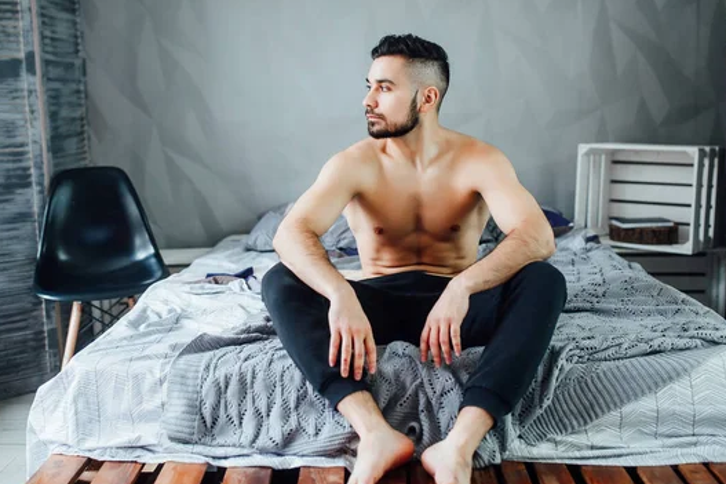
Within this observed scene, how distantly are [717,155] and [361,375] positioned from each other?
2405 millimetres

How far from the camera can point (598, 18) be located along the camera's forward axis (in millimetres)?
3885

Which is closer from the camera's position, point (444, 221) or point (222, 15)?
point (444, 221)

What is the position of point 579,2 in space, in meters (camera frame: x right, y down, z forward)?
(1.01, -1.12, 3.87)

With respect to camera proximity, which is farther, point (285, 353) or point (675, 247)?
point (675, 247)

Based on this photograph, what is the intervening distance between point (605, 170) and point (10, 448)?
2716 mm

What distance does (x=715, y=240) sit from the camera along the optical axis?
12.1 feet

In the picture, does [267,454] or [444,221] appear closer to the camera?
[267,454]

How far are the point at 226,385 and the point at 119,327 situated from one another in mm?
568

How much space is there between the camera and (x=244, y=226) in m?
4.07

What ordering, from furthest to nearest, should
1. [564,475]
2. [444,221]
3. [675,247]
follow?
1. [675,247]
2. [444,221]
3. [564,475]

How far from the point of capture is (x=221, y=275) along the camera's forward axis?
2.95m

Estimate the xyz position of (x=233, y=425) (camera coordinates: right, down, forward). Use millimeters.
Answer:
(-291, 411, 1882)

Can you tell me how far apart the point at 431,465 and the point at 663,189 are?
100.0 inches

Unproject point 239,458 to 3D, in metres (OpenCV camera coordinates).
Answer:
(-0.27, 0.47, 1.84)

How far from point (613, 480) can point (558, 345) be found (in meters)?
0.35

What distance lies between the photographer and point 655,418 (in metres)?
1.85

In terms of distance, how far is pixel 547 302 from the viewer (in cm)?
181

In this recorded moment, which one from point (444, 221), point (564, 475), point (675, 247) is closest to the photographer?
point (564, 475)

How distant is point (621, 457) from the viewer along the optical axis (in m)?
1.81

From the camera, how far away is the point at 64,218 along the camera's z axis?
3.16 metres

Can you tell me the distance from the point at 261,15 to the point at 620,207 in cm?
191

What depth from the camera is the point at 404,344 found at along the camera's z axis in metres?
1.99
